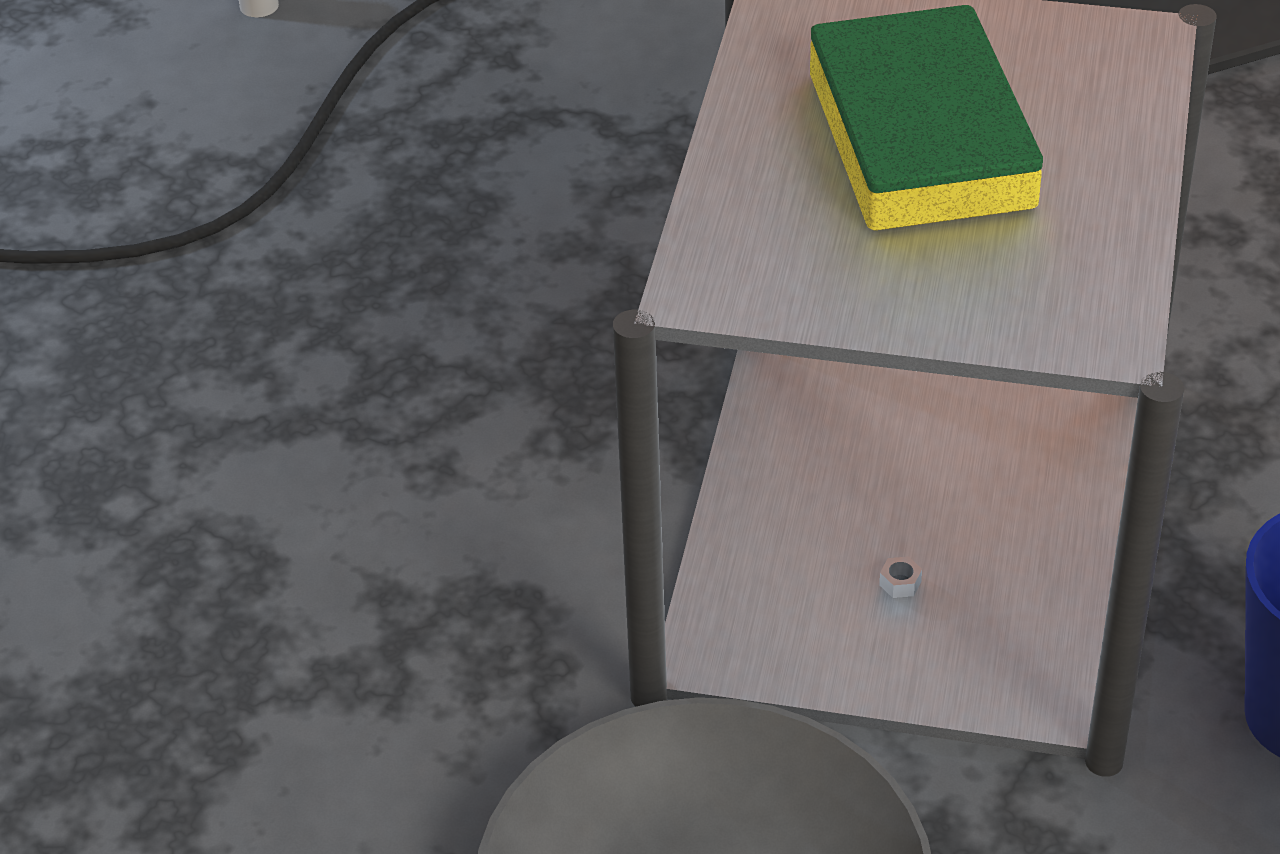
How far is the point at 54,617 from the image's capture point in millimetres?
1148

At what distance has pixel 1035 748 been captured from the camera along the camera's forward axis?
3.538 ft

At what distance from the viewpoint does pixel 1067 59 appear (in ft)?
3.492

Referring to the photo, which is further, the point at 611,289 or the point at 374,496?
the point at 611,289

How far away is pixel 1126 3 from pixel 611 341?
38.0cm

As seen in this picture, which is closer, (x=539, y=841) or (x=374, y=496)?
(x=539, y=841)

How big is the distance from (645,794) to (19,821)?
0.257m

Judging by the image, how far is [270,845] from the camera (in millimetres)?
1057

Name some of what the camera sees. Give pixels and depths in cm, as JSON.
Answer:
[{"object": "sponge", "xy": [924, 117], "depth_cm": 99.9}]

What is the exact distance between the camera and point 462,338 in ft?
4.169

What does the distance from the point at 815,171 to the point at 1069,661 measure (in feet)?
0.804

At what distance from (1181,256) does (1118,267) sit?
1.116 ft

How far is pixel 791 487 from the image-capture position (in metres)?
1.183

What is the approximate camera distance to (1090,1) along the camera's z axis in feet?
4.718

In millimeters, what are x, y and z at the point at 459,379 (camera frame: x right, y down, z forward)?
(-86, -23, 1250)

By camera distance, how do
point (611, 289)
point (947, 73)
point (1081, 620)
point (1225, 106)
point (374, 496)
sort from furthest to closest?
1. point (1225, 106)
2. point (611, 289)
3. point (374, 496)
4. point (1081, 620)
5. point (947, 73)

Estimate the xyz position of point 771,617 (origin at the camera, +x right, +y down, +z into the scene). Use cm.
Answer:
(5.7, 8.2, 112.7)

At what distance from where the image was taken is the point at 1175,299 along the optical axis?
1.276 metres
